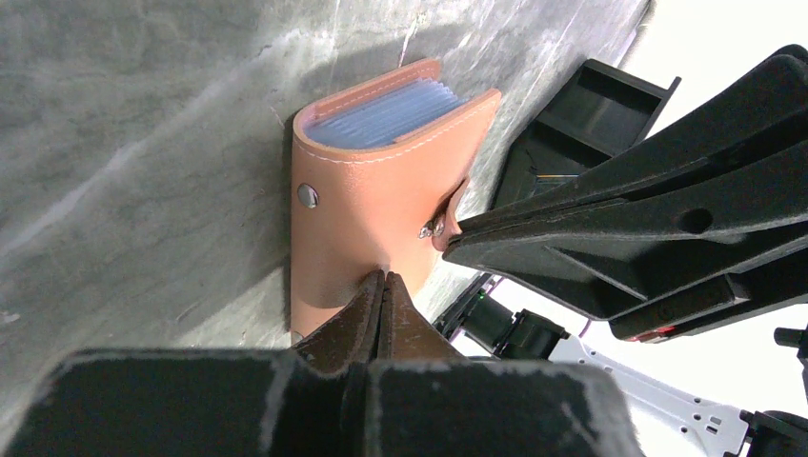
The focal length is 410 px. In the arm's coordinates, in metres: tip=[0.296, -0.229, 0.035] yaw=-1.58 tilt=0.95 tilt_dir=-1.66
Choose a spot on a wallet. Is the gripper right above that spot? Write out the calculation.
Wallet: at (388, 138)
Where the gripper would land: (329, 241)
Offset right in the image ≈ 0.013 m
Offset up in the image ≈ 0.054 m
Image right, in the arm's axes = (cos(yaw), sin(yaw)) = (cos(-1.58), sin(-1.58)) = (-0.009, -1.000)
Image up, in the arm's axes = (-sin(yaw), cos(yaw)) = (1.000, -0.009)
Move = offset right * image right + offset up * image up = 0.013 * (-0.009, -1.000) + 0.054 * (1.000, -0.009) = (0.054, -0.013) m
Goal = tip + move = (0.296, -0.229) + (0.054, -0.013) = (0.350, -0.242) m
Length of the move = sqrt(0.054^2 + (-0.013)^2) = 0.056 m
Lined up (within 0.02 m)? 0.056 >= 0.02, so no
